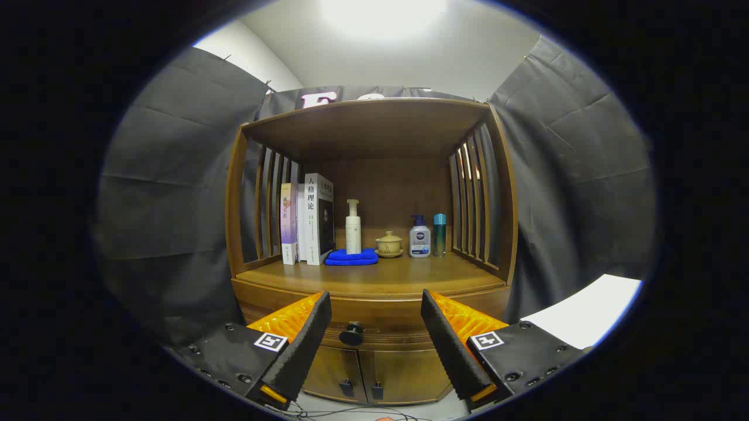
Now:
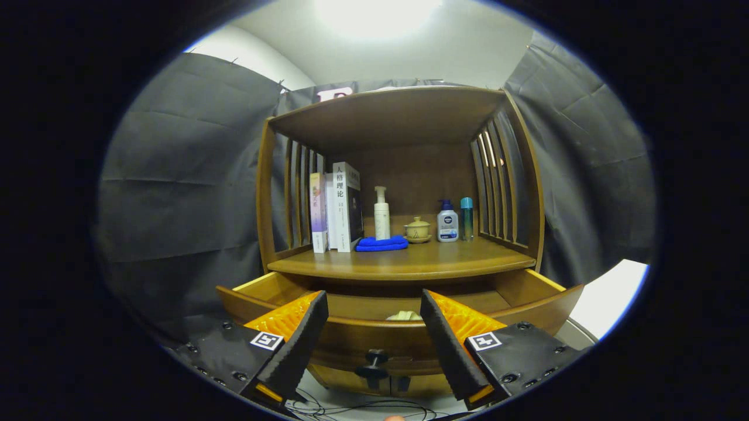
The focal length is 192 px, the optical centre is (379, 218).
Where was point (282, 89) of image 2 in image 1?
[268, 90]
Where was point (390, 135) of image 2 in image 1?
[366, 147]
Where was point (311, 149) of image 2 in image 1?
[285, 157]
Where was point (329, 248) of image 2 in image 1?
[298, 260]
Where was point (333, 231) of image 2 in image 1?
[302, 243]
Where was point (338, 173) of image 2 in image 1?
[310, 185]
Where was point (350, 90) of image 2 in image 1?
[334, 95]
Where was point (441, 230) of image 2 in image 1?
[413, 246]
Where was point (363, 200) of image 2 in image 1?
[335, 212]
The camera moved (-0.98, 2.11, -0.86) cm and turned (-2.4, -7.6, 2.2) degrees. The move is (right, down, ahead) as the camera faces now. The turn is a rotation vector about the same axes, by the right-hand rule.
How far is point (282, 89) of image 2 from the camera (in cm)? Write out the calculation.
In image 1: (268, 90)
Lens distortion: too large to triangulate
Estimated depth ≈ 112.6 cm
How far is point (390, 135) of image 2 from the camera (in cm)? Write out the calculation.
In image 1: (366, 147)
Lens distortion: too large to triangulate
Estimated depth ≈ 52.9 cm
